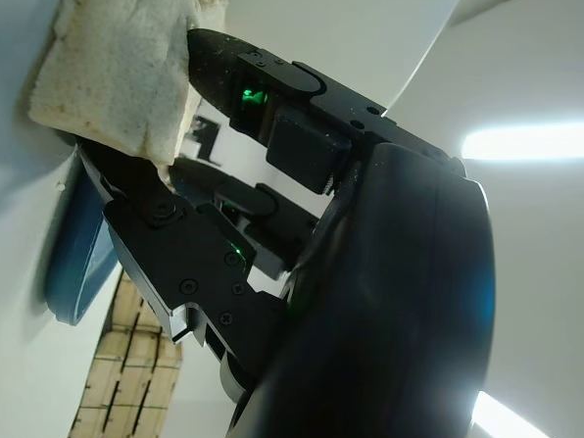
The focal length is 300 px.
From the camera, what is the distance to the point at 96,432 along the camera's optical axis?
2.575m

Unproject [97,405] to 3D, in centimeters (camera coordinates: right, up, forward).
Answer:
(-174.5, -167.1, 260.3)

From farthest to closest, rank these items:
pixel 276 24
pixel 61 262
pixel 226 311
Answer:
pixel 276 24, pixel 61 262, pixel 226 311

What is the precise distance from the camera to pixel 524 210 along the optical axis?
5.924 feet

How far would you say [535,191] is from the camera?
5.797 feet

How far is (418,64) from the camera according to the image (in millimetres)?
213

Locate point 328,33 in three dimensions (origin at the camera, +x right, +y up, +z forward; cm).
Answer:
(2.3, 11.8, 18.5)

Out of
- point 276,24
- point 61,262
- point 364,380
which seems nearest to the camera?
point 364,380

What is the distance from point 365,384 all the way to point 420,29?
23.2 cm

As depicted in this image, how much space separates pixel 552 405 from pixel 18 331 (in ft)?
7.010

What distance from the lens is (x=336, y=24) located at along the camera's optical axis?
182 mm

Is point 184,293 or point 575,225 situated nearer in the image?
point 184,293

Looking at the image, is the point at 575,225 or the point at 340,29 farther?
the point at 575,225

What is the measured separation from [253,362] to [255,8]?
0.186 meters

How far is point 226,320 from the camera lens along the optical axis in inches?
2.57

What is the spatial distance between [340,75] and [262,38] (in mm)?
59

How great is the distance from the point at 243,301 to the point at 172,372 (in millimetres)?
3429

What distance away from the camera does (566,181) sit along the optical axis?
161.7 cm

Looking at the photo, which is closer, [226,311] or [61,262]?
[226,311]

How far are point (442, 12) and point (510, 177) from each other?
7.168 feet

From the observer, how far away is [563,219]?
5.237ft

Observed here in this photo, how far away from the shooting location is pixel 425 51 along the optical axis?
0.209 meters

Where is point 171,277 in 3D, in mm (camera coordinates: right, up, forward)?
(-28, -14, 69)
